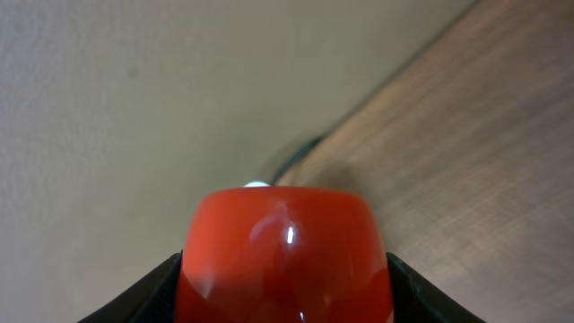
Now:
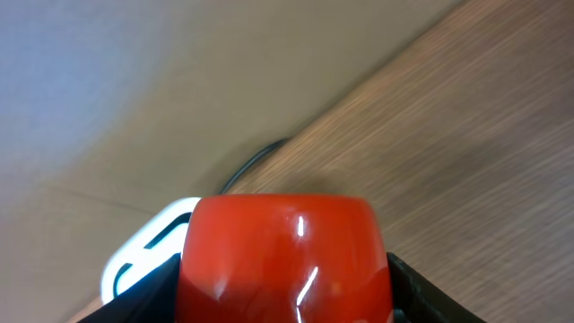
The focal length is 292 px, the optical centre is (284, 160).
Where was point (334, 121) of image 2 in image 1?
[359, 122]
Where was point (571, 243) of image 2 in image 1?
[526, 211]
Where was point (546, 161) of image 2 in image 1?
[517, 149]
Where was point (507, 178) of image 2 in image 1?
[485, 163]
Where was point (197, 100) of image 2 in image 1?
[257, 120]
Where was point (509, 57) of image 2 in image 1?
[498, 64]
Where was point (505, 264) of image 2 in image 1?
[477, 227]
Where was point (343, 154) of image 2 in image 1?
[365, 148]
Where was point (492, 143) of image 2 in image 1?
[477, 136]
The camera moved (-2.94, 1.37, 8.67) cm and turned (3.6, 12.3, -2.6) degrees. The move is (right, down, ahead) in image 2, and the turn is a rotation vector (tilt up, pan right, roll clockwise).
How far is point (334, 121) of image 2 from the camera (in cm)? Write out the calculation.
Match in image 1: (359, 122)
Lens distortion: small
With the camera's turn undone = (359, 122) rotated by (-3.6, -12.3, 2.6) degrees = (296, 143)
Disparity in x = 296 − 334 = -38 px
Pixels from centre = 296 − 284 = 12 px
Depth = (focal length × move right − pixels from centre × move ahead) ÷ disparity = (292 × (-2.94) − 12 × 8.67) ÷ (-38) = (-858.48 − 104.04) ÷ (-38) = -962.52 ÷ (-38) = 25.3 cm
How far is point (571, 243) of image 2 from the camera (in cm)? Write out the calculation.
Match in image 1: (526, 211)
Lens distortion: small
With the camera's turn undone = (526, 211) rotated by (-3.6, -12.3, 2.6) degrees = (435, 230)
Disparity in x = 435 − 571 = -136 px
Pixels from centre = 435 − 284 = 151 px
Depth = (focal length × move right − pixels from centre × move ahead) ÷ disparity = (292 × (-2.94) − 151 × 8.67) ÷ (-136) = (-858.48 − 1309.17) ÷ (-136) = -2167.65 ÷ (-136) = 15.9 cm
